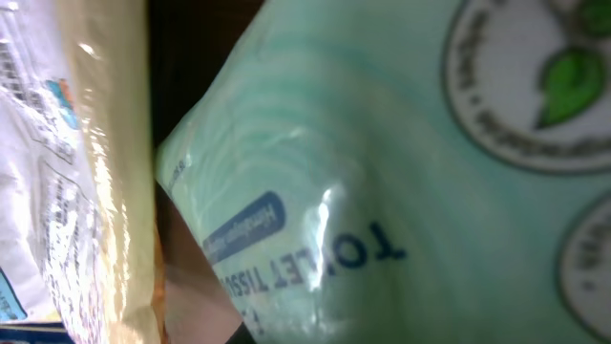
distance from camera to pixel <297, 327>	0.061 m
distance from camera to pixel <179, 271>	0.147 m
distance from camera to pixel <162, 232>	0.137 m
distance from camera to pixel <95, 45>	0.082 m
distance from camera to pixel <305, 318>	0.060 m
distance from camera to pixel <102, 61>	0.083 m
